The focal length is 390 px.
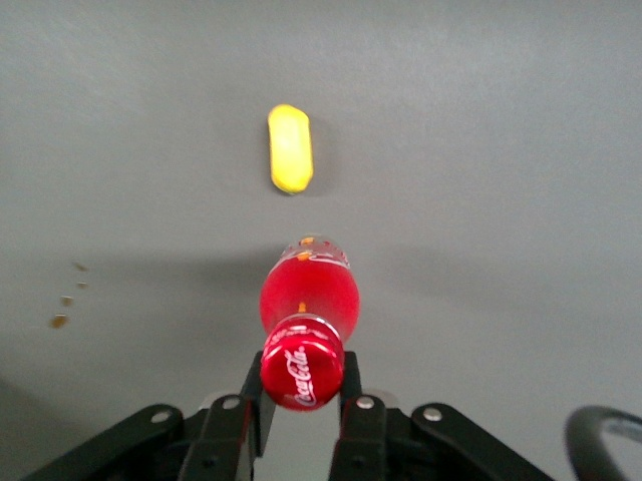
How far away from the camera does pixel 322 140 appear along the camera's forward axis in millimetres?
397

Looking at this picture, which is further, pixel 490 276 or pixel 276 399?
pixel 490 276

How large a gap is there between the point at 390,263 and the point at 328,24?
0.25 meters

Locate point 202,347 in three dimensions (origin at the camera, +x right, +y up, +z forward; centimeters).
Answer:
(-14.3, -12.3, 44.5)

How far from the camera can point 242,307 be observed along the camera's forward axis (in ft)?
1.43

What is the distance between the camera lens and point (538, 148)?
0.40m

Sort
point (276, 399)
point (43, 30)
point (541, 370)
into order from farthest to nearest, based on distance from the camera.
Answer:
point (541, 370) → point (43, 30) → point (276, 399)

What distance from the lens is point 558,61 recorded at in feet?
1.27

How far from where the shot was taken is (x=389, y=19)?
374 mm

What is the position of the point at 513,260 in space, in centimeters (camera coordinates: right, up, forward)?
(21.0, -2.1, 43.1)

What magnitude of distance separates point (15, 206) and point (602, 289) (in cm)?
65.5

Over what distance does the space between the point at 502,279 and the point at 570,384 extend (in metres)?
0.17

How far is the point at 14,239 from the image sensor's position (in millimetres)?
414

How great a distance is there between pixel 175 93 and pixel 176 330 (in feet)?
0.84

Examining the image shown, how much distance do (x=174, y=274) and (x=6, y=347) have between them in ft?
0.72

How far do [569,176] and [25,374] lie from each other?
65.5 centimetres

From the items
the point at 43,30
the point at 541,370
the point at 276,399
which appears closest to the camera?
the point at 276,399

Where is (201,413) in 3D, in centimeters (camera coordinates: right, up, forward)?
(-3.5, -4.9, 10.9)

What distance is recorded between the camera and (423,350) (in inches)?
17.80

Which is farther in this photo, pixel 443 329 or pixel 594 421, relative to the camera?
pixel 594 421

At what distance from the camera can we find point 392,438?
0.09 metres

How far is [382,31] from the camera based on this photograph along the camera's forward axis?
14.81 inches

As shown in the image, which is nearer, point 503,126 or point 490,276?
point 503,126
